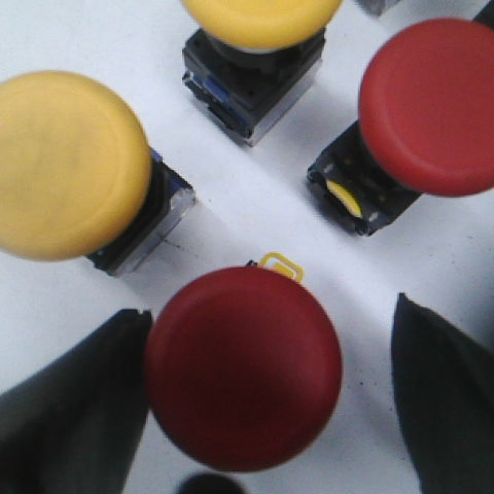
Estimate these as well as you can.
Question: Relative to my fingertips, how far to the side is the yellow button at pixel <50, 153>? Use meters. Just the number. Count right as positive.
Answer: -0.043

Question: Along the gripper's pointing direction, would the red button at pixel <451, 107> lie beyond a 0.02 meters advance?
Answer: No

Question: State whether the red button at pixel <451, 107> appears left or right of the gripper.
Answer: right

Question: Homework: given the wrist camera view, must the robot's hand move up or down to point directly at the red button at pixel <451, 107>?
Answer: up

